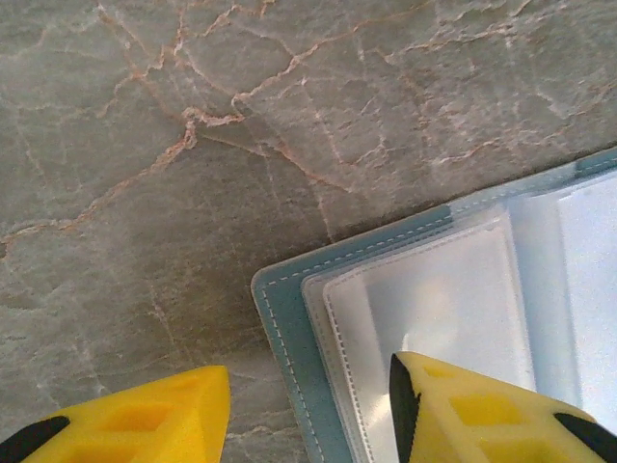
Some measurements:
Query: Estimate the left/right move needed to align the gripper with the wallet seen at [494, 284]. (in cm) A rough figure will do. Number only. Positive means right.
Result: +6
Query: What vertical correction in the tool frame aligns the tool tip with the wallet seen at [494, 284]? (in cm) A rough figure will do. Number only. Positive means down.
Result: -1
Query: At what distance from the camera does the wallet seen at [494, 284] appear? (in cm) A rough figure will do. Number only.
Result: 11
